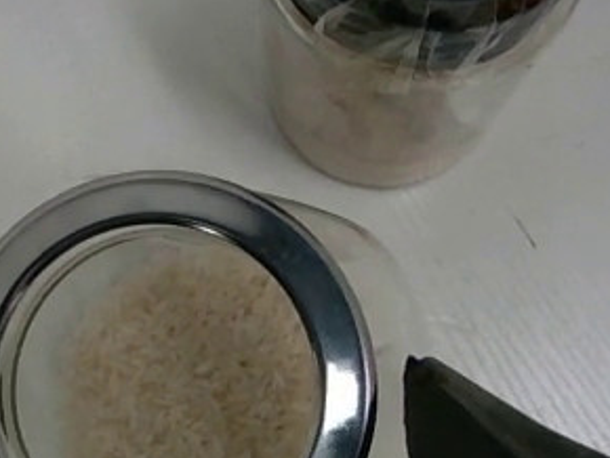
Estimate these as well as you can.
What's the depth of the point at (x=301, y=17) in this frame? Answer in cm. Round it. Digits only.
16

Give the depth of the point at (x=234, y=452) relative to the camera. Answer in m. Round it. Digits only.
0.13

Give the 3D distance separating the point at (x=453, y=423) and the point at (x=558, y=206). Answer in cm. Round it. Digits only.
13

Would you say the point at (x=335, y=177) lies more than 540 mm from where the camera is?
No.

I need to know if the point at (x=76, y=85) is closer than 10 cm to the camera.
No.

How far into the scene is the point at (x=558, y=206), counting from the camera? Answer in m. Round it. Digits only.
0.24

